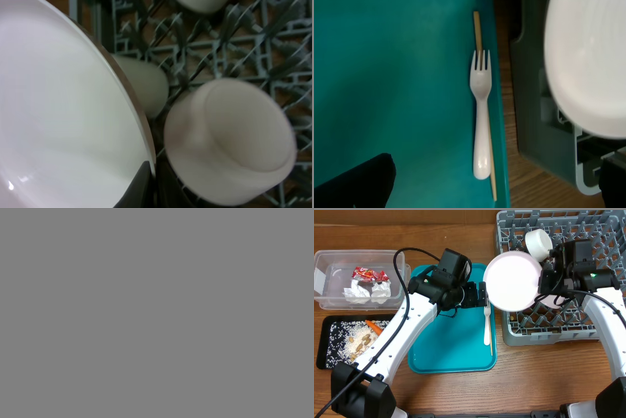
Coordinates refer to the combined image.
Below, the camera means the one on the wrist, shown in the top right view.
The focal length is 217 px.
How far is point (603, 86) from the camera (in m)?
0.169
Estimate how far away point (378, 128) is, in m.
0.220
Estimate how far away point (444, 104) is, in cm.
24.6
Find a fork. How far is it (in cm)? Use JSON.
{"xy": [480, 111], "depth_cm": 25.6}
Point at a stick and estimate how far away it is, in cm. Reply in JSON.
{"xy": [477, 29], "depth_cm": 24.7}
